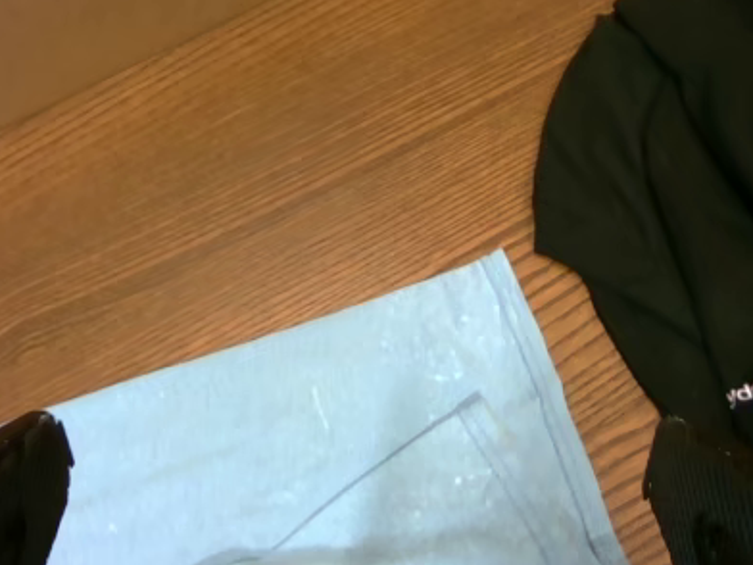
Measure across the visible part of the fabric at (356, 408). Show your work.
Physical size ≈ 29.1 cm
Edges: (50, 410), (564, 408)
Apparent size = sqrt((564 - 50)^2 + (410 - 408)^2) = 514 px
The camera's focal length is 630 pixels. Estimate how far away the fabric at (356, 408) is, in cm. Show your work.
Depth = focal length * physical size / apparent size = 630 * 29.1 / 514 = 35.7 cm
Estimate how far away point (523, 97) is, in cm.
42.0
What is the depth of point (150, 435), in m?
0.349
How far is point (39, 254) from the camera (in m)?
0.407
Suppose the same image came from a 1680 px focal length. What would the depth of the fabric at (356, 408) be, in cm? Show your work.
Depth = focal length * physical size / apparent size = 1680 * 29.1 / 514 = 95.1 cm
